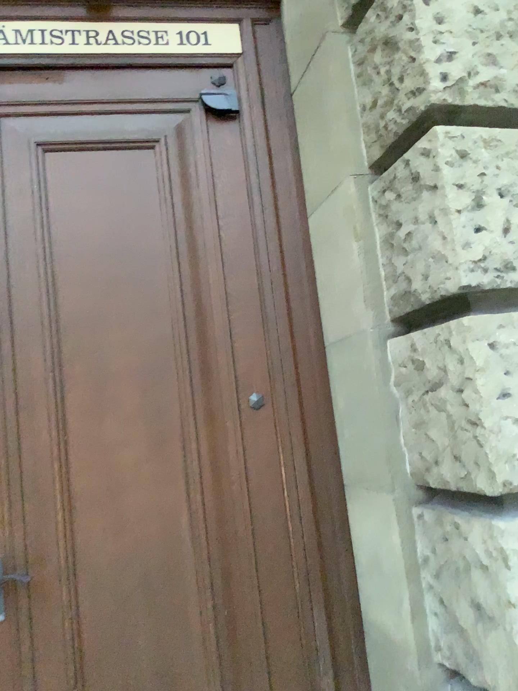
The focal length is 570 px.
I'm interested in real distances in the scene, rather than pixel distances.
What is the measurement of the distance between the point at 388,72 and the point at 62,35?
4.20 ft

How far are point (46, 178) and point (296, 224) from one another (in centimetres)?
95

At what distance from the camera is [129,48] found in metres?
2.21

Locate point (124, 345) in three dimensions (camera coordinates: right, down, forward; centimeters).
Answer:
(-48, 3, 206)

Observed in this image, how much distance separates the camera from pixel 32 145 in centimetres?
212

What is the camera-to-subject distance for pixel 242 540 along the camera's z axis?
6.64 ft

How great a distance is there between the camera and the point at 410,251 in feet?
5.34

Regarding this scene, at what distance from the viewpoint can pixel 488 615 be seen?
1.42 meters

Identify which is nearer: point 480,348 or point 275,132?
point 480,348

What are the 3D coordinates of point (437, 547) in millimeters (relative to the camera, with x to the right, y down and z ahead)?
(507, 593, 1621)

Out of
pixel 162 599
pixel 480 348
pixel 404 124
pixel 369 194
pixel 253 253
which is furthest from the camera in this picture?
pixel 253 253

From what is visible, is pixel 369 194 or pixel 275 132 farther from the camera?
pixel 275 132

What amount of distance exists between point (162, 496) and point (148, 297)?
71 centimetres

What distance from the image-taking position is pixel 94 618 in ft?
6.23

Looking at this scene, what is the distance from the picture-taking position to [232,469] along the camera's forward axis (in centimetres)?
206

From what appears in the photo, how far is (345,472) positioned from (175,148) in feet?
4.51

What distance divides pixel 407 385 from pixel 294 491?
2.09 ft

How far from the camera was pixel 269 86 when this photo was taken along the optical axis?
228cm

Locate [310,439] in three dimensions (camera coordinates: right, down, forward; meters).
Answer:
(0.19, 0.37, 2.08)

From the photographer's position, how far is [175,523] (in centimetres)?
199

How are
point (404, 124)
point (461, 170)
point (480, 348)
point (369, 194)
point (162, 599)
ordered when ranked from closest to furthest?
point (480, 348) → point (461, 170) → point (404, 124) → point (369, 194) → point (162, 599)

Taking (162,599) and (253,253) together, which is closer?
(162,599)

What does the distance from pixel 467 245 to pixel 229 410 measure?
102 centimetres
